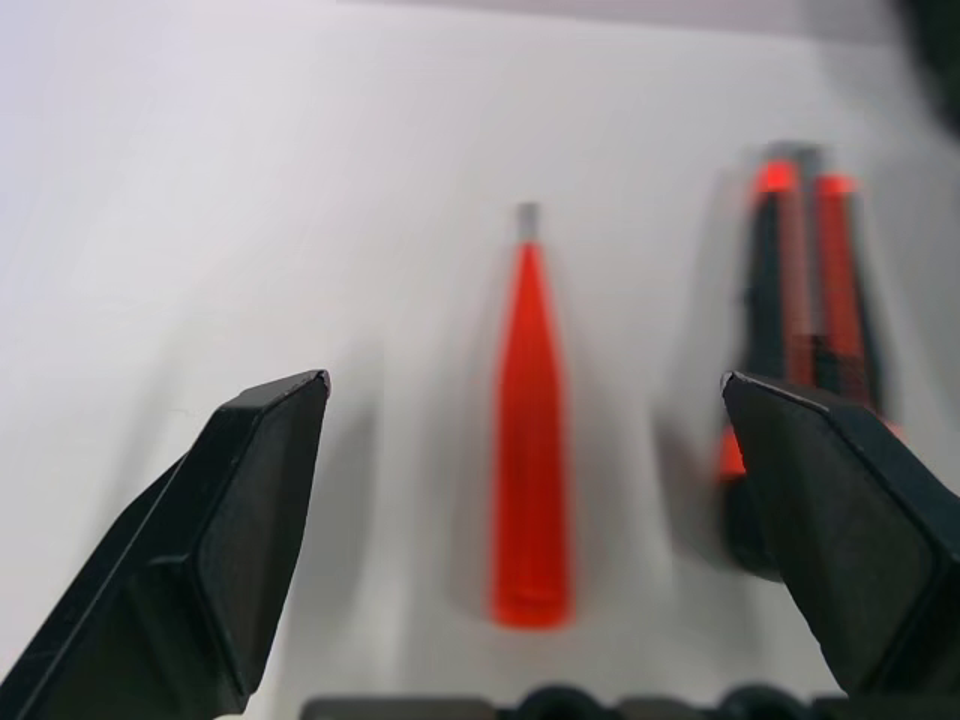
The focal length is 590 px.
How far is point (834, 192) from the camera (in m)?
0.17
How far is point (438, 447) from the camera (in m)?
0.14
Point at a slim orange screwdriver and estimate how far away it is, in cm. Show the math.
Location: (528, 437)
Opposite edges: (497, 433), (563, 433)
Apparent size = 563 - 497 = 66 px
Physical size ≈ 1.5 cm
Distance from the camera = focal length · physical size / apparent size = 590 · 1.5 / 66 = 13.4 cm
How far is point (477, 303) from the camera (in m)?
0.15
